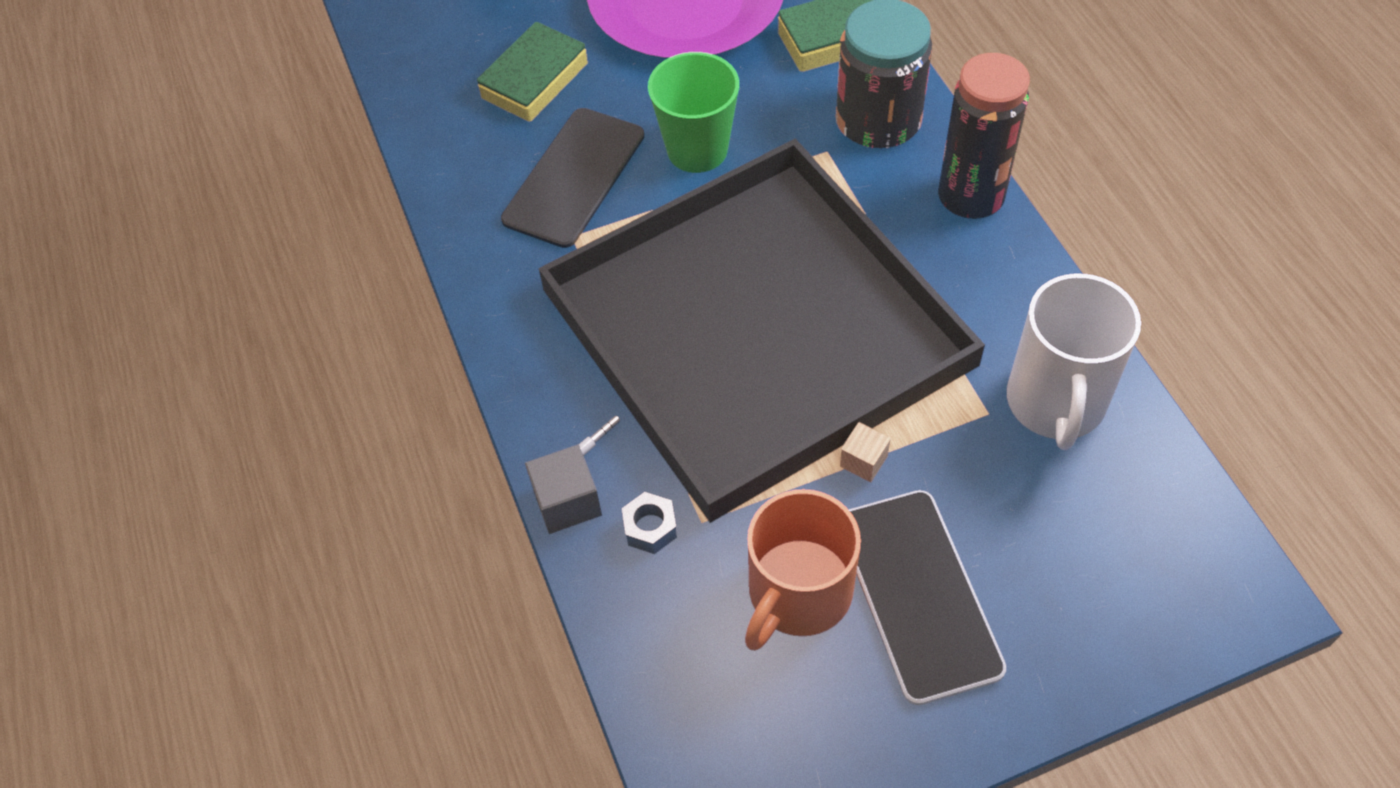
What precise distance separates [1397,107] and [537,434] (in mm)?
1876

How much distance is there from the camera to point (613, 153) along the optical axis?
1.249 m

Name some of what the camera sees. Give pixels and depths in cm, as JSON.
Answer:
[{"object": "jar", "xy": [883, 73], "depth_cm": 116.6}, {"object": "nut", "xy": [642, 510], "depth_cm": 104.4}]

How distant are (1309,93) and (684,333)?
167.1cm

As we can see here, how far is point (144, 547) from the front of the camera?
6.393ft

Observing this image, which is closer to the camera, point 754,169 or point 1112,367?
point 1112,367

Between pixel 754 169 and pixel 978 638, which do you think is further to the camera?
pixel 754 169

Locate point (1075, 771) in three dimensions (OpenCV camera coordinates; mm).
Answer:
(482, 485, 1723)

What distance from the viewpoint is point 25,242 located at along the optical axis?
2.267 metres

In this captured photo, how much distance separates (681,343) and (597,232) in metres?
0.147

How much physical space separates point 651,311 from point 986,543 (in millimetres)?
345

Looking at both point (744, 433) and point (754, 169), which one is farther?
point (754, 169)

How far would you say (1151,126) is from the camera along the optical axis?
2.308 meters

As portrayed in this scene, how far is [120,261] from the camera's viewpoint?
2.237m

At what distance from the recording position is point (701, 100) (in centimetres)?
124.4

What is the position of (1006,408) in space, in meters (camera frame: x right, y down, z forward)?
(0.250, 0.012, 1.094)

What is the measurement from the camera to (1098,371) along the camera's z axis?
39.14 inches

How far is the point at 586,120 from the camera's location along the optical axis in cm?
127.2
